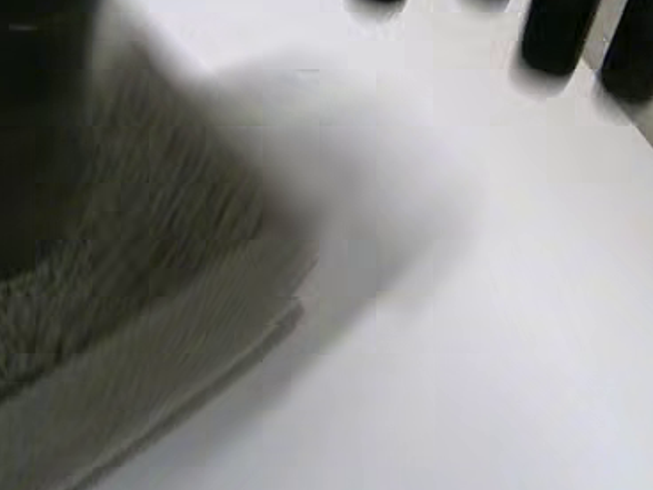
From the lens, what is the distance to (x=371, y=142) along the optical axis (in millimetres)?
278

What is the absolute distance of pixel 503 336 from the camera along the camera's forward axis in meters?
0.27

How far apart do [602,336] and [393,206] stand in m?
0.12

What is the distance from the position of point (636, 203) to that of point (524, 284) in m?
0.18

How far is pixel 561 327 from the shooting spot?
0.968ft

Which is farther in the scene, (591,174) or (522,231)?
(591,174)

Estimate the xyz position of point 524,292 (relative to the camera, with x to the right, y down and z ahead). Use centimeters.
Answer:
(8.3, 2.0, 29.1)

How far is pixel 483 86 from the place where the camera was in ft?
1.22

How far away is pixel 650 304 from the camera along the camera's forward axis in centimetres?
36.3

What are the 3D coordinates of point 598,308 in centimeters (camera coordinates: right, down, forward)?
(12.9, 3.0, 32.5)

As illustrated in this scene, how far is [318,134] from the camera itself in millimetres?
260

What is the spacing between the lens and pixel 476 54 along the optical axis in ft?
1.27

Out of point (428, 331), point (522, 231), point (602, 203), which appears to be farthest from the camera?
point (602, 203)

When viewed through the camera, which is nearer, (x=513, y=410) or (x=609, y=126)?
(x=513, y=410)

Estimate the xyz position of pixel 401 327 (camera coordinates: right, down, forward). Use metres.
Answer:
(0.026, 0.027, 0.236)

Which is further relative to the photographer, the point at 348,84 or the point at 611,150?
the point at 611,150

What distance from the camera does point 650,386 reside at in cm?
32.1

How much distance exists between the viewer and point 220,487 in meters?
0.17

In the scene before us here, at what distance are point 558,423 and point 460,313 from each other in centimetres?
5.7

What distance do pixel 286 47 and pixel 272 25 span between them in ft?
0.03

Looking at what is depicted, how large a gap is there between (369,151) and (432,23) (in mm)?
133

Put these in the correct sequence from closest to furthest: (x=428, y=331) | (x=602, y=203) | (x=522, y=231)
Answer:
1. (x=428, y=331)
2. (x=522, y=231)
3. (x=602, y=203)

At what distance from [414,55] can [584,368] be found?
6.53 inches
